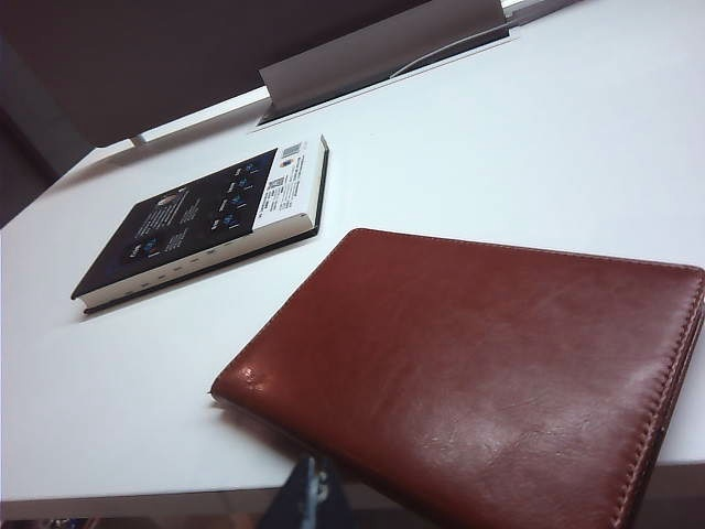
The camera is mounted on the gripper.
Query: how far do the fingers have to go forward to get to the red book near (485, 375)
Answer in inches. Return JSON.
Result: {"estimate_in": 3.9}
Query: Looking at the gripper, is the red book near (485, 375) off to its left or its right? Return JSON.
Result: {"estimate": "right"}
